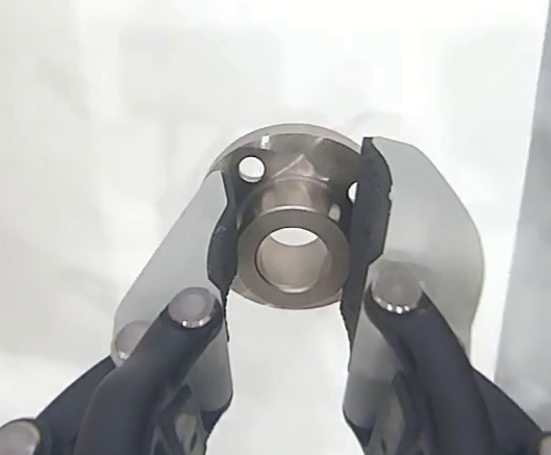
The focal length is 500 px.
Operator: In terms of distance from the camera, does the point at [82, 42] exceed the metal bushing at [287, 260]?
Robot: yes
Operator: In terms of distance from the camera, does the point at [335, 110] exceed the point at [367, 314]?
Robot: yes
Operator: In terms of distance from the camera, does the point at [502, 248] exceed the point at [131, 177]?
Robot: no
